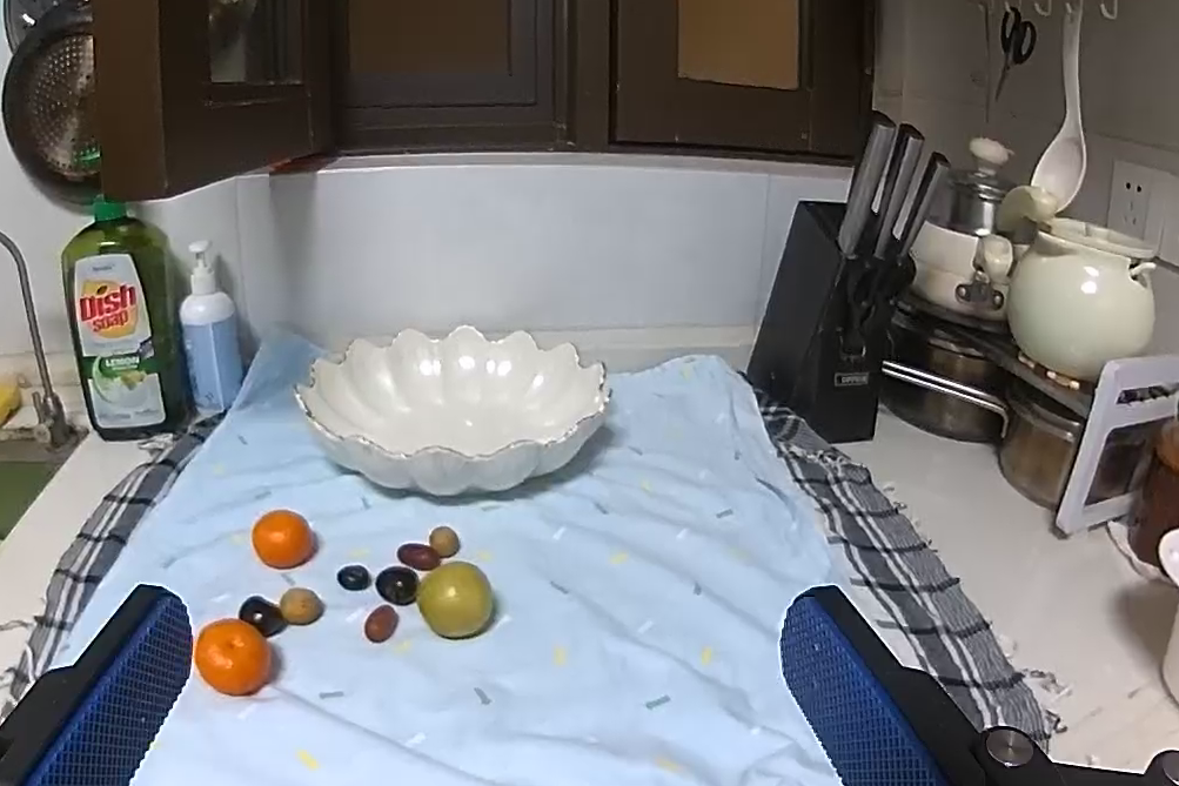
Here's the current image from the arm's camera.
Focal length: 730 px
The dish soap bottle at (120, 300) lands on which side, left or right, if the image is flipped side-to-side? right
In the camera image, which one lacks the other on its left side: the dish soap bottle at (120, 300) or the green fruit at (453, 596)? the dish soap bottle
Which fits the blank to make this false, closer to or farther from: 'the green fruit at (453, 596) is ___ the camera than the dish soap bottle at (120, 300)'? farther from
